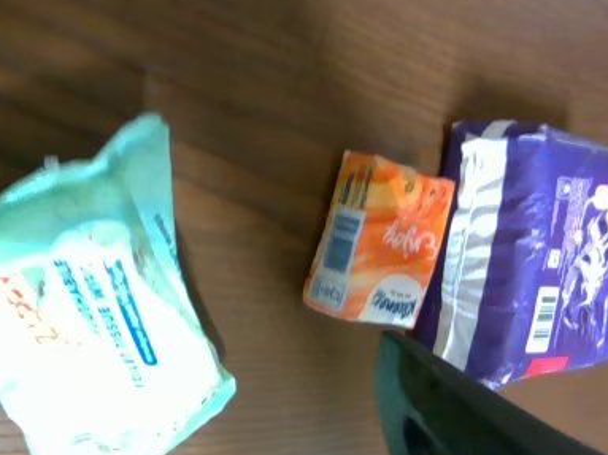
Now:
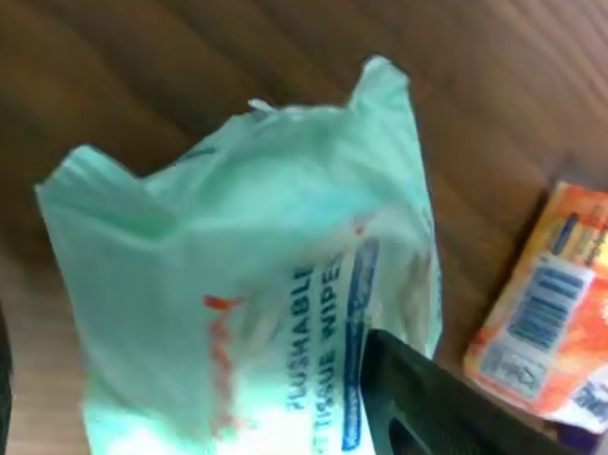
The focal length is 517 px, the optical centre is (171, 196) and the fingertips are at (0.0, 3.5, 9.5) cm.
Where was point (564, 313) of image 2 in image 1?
[351, 244]
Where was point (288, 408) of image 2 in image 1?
[90, 333]
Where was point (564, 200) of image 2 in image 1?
[346, 164]
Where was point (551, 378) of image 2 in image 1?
[349, 291]
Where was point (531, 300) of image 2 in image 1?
[333, 240]
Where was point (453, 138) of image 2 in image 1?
[240, 138]
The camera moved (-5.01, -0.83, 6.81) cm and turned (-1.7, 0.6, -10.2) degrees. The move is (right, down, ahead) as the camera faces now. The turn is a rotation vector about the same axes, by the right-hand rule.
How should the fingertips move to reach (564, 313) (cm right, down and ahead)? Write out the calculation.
In image 1: (351, 244)
Lens distortion: small
Without the rotation = (351, 244) rotated by (1.7, -0.6, 10.2) degrees = (335, 259)
Disparity in x = 335 - 564 = -229 px
Pixels from centre = 335 - 171 = 164 px
Depth = (focal length * move right - pixels from centre * move ahead) / disparity = (517 * (-5.01) - 164 * 6.81) / (-229) = (-2590.17 - 1116.84) / (-229) = -3707.01 / (-229) = 16.2 cm
Right of the camera ~ 12.5 cm
Down from the camera ~ 3.7 cm
Offset = (right, down, depth) - fingertips = (12.5, 3.7, 16.2) - (0.0, 3.5, 9.5) = (12.5, 0.2, 6.7) cm
Between the fingers? no
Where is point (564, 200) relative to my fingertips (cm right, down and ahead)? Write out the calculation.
In image 1: (346, 164)
Lens distortion: small
Without the rotation = (346, 164) rotated by (1.7, -0.6, 10.2) degrees = (344, 180)
Disparity in x = 344 - 564 = -220 px
Pixels from centre = 344 - 171 = 173 px
Depth = (focal length * move right - pixels from centre * move ahead) / disparity = (517 * (-5.01) - 173 * 6.81) / (-220) = (-2590.17 - 1178.13) / (-220) = -3768.3 / (-220) = 17.1 cm
Right of the camera ~ 13.2 cm
Down from the camera ~ 0.1 cm
Offset = (right, down, depth) - fingertips = (13.2, 0.1, 17.1) - (0.0, 3.5, 9.5) = (13.2, -3.4, 7.6) cm
Between the fingers? no
